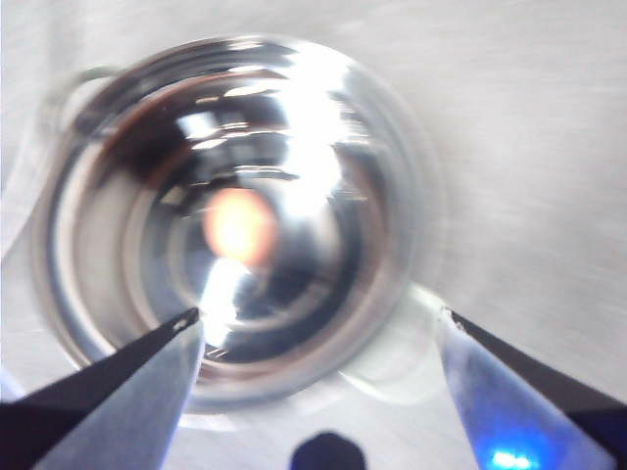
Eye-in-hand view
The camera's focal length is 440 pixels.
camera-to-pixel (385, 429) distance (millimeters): 361
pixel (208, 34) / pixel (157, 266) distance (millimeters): 252
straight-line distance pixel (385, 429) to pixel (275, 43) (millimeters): 302
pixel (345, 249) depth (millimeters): 342
